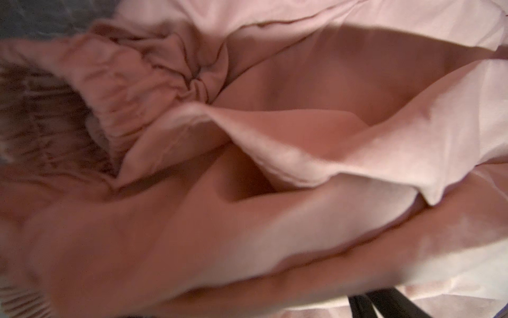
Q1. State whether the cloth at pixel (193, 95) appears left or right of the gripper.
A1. left

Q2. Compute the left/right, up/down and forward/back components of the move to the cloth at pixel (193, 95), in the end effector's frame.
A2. 0.029m to the left, 0.073m up, 0.035m forward

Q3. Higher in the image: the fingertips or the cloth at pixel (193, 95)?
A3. the cloth at pixel (193, 95)

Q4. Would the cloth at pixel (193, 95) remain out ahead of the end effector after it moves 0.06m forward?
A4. no

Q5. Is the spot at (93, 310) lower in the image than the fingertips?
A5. yes

